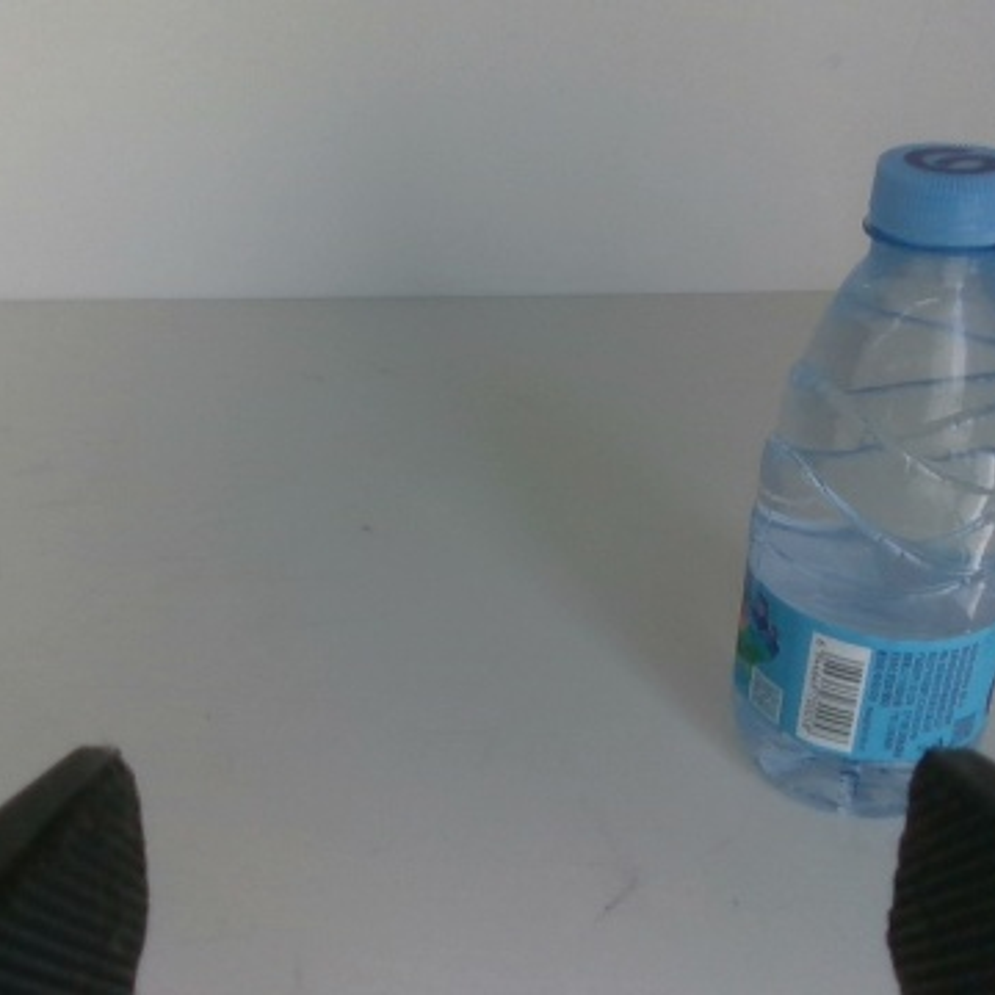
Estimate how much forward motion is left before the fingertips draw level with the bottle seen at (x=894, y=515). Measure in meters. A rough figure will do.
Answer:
The axial distance from the jaws to the bottle seen at (x=894, y=515) is 0.16m.
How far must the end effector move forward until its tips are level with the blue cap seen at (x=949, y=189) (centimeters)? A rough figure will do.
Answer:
The fingertips would come level with the blue cap seen at (x=949, y=189) after a forward move of 15cm.
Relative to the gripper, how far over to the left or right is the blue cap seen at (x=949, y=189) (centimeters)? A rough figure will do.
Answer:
The side-to-side move that centers the gripper on the blue cap seen at (x=949, y=189) is 9cm right.
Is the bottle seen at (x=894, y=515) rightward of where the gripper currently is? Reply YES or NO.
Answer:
YES.
